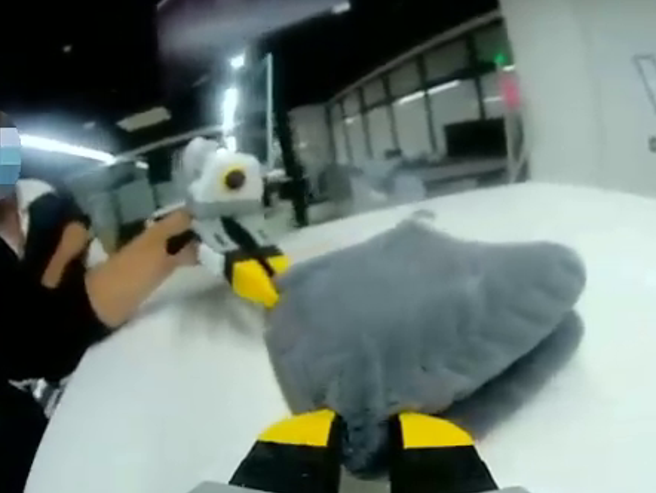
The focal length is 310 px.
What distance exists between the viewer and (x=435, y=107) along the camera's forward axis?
4.005m

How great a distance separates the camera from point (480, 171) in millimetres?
2324

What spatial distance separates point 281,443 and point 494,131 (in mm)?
3356

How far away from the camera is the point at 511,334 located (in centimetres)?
12.0

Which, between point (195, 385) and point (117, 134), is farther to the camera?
point (117, 134)

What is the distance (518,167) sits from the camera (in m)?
2.346

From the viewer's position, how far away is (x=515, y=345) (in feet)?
0.386

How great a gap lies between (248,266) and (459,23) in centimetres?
421.4

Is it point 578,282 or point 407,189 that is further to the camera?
point 407,189

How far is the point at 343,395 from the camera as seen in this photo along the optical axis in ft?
0.368

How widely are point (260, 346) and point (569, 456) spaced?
9.11 inches

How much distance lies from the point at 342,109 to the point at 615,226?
6.051 metres

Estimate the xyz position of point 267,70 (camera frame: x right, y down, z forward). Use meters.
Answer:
(-0.125, -0.350, 0.550)

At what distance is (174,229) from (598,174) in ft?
9.020

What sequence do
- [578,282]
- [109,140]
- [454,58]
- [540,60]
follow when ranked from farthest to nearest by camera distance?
[109,140] → [454,58] → [540,60] → [578,282]

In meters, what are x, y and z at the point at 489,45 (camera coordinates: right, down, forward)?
(1.842, -2.480, 2.854)

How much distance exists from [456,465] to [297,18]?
2.281 ft

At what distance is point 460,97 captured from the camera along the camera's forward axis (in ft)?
11.674

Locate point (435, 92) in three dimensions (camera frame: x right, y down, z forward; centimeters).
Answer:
(146.4, -220.8, 389.9)

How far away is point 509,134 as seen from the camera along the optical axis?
90.76 inches

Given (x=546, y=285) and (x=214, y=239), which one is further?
(x=214, y=239)

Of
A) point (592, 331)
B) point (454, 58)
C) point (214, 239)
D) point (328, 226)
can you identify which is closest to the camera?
point (592, 331)

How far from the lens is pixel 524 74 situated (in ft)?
6.752
